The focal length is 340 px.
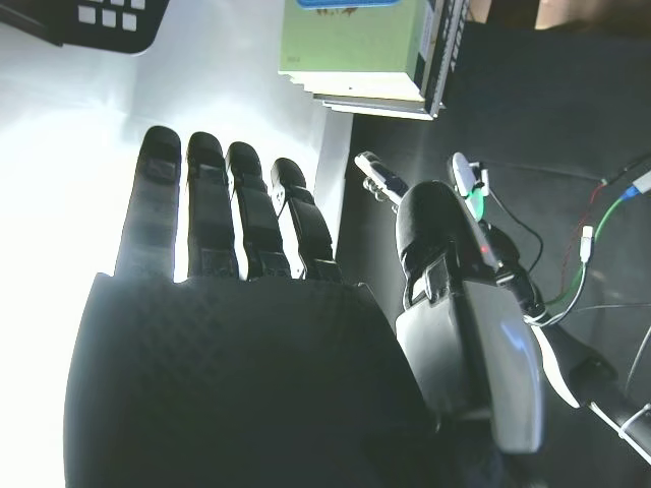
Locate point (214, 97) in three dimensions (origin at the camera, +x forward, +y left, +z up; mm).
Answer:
(535, 194, 272)

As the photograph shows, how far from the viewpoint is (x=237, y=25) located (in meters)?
0.513

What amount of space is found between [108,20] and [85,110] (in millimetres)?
116

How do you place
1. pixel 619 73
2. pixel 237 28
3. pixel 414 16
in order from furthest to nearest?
pixel 619 73
pixel 237 28
pixel 414 16

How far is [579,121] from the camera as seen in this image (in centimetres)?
78.0

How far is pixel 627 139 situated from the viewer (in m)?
0.746

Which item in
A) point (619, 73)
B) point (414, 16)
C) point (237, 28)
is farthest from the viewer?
point (619, 73)

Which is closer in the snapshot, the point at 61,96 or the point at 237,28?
the point at 61,96

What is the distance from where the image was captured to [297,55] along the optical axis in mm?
402

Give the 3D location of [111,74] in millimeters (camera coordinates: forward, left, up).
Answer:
(391, 267, 229)

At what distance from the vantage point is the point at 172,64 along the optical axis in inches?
17.90

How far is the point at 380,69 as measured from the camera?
1.183 ft

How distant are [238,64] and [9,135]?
340 millimetres

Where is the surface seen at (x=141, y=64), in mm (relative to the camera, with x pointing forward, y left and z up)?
(419, 246, 258)

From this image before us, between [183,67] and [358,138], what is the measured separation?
1.828 ft

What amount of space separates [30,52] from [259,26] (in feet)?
1.127

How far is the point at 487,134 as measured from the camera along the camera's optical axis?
84.5 centimetres

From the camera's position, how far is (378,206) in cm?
98.5

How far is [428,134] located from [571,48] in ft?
1.238

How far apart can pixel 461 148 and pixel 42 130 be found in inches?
32.80

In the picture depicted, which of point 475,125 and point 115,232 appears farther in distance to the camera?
point 475,125

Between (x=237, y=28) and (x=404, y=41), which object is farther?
(x=237, y=28)

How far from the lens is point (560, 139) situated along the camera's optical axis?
79.7 cm
